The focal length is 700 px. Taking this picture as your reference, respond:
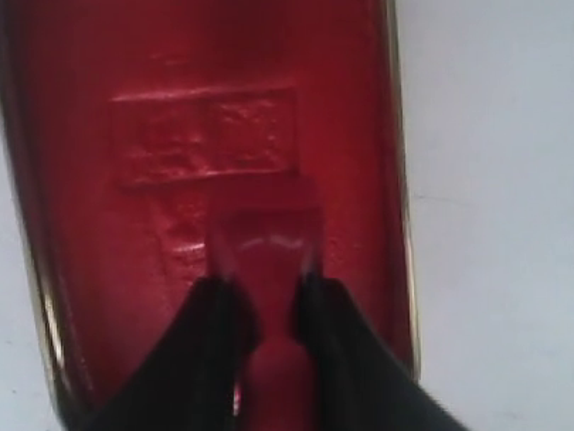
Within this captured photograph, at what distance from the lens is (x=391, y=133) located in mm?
167

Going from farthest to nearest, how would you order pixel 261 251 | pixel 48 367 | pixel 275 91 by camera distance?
pixel 48 367, pixel 275 91, pixel 261 251

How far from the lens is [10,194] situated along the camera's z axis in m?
0.17

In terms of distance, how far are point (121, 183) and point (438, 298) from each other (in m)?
0.09

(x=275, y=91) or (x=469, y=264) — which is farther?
(x=469, y=264)

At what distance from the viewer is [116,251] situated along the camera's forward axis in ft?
0.55

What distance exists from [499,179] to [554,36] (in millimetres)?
36

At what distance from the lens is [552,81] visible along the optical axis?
0.17 m

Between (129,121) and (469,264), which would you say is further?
(469,264)

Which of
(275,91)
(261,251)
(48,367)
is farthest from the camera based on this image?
(48,367)

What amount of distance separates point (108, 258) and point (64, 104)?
38 millimetres

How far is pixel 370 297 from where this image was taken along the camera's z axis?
176mm

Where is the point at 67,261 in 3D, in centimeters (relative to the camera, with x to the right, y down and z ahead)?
(-5.3, 1.1, 16.7)

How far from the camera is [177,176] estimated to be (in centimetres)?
16.3

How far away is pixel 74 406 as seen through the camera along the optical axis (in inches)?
7.06

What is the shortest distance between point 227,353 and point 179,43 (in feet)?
0.27

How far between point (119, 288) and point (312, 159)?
0.185 feet

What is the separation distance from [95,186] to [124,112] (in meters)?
0.02

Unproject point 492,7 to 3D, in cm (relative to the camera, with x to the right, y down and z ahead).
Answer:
(4.8, -4.9, 16.3)

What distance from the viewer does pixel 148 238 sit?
0.553 feet

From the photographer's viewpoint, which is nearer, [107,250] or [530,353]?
[107,250]

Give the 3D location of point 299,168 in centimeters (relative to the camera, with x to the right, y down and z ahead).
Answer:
(0.3, -1.1, 16.3)

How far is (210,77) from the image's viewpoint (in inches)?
6.16
